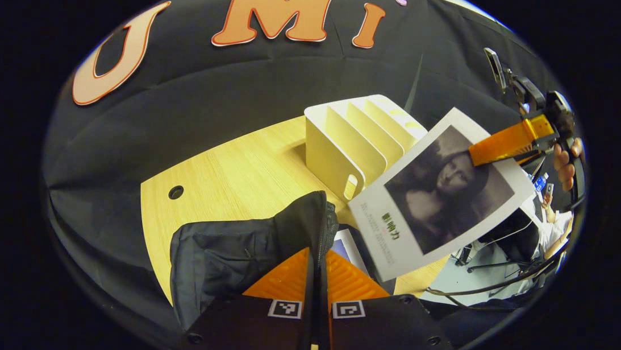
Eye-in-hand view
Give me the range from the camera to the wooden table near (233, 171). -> 50cm
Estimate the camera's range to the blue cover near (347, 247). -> 35cm
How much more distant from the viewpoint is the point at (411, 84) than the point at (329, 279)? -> 91cm
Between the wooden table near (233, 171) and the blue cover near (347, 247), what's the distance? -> 38cm
